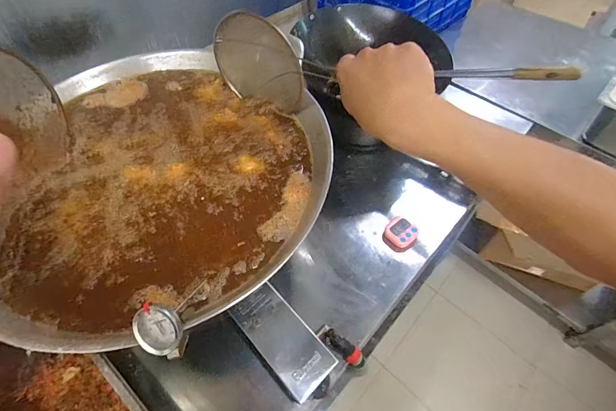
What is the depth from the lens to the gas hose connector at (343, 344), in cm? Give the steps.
Edge pixels: (321, 327), (363, 366)
Real size across the view ≈ 10.0 cm
Apparent size = √((363 − 321)² + (366 − 327)²) = 57 px
Focal length ≈ 350 px
Distance from the camera = focal length × real size / apparent size = 350 × 10.0 / 57 = 61.4 cm
